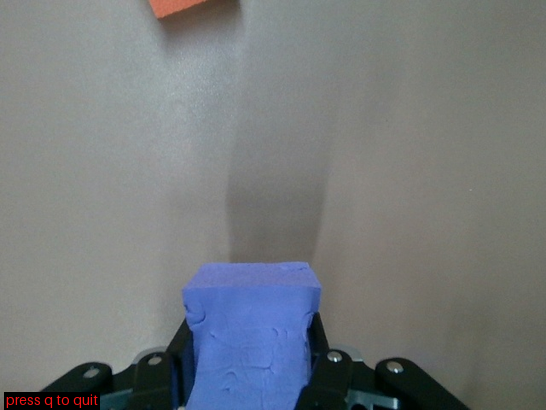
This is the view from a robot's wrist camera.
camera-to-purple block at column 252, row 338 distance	13.6 cm
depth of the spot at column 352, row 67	24.0 cm
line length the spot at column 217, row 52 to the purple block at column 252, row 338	18.6 cm
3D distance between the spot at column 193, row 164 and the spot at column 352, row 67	13.5 cm
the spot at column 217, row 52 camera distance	22.6 cm
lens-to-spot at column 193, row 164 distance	23.3 cm
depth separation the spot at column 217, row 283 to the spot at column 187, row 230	10.0 cm
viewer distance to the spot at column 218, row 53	22.6 cm
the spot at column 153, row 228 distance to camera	23.4 cm
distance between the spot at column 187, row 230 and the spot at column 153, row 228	2.4 cm
